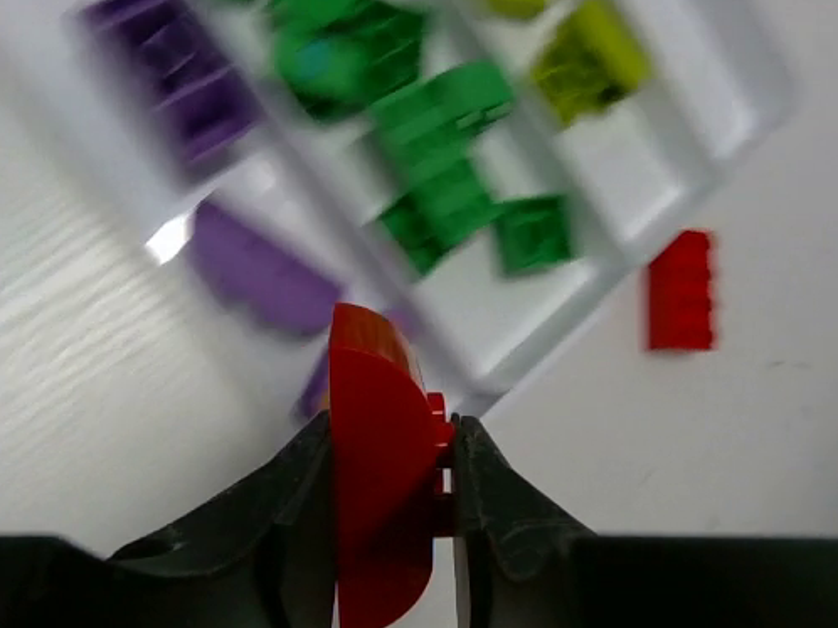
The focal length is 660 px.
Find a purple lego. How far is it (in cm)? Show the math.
Pixel: (145, 24)
Opposite edges: (142, 88), (213, 39)
Span in the image = √((213 − 142)² + (88 − 39)²) = 86 px
Actual span ≈ 3.0 cm
Depth = focal length × actual span ÷ span in the image = 660 × 3.0 ÷ 86 = 23.0 cm
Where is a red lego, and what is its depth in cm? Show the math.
Pixel: (680, 273)
Opposite edges: (679, 236), (681, 351)
Span in the image = √((681 − 679)² + (351 − 236)²) = 115 px
Actual span ≈ 5.9 cm
Depth = focal length × actual span ÷ span in the image = 660 × 5.9 ÷ 115 = 33.9 cm
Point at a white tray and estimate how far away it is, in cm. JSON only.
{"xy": [635, 167], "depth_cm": 35.0}
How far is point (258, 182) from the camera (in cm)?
27.1
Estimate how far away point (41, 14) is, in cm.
24.3
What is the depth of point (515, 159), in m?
0.32
